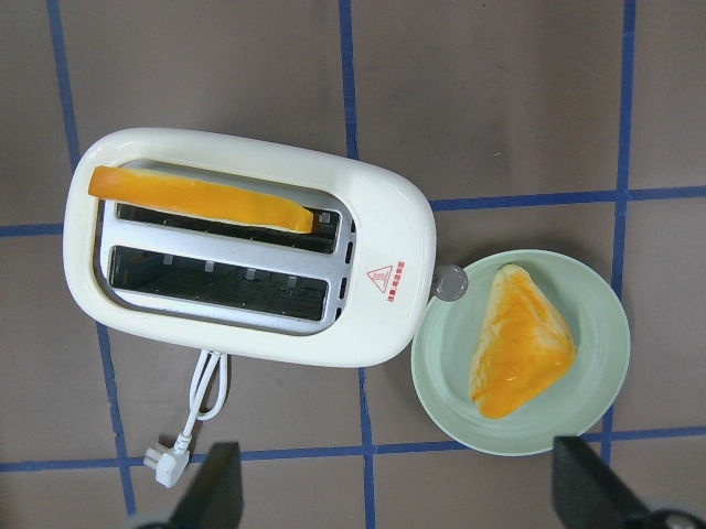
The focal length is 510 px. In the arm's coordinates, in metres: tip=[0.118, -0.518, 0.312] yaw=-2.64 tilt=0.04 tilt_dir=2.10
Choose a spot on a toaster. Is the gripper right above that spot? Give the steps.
Toaster: pixel (334, 297)
Where the gripper would land: (375, 324)
Gap right in the image ≈ -0.024 m
Gap up in the image ≈ 0.017 m
Image right, in the arm's axes = (cos(yaw), sin(yaw)) = (cos(-2.64), sin(-2.64)) = (-0.877, -0.481)
Image up, in the arm's axes = (-sin(yaw), cos(yaw)) = (0.481, -0.877)
Move = gap right × image right + gap up × image up = -0.024 × (-0.877, -0.481) + 0.017 × (0.481, -0.877) = (0.029, -0.003) m
Goal = tip + move = (0.118, -0.518) + (0.029, -0.003) = (0.147, -0.521) m
Distance to move = √(0.029² + (-0.003)²) = 0.029 m
Lined up (within 0.02 m)? 0.029 ≥ 0.02, so no
